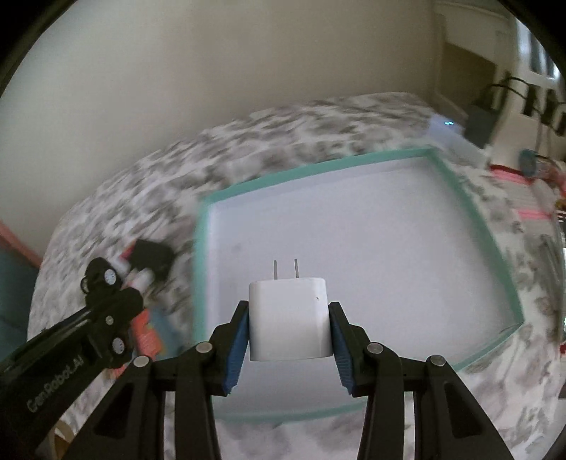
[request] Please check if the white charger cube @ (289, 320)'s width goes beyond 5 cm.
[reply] No.
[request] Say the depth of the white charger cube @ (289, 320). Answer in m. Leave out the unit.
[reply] 0.097
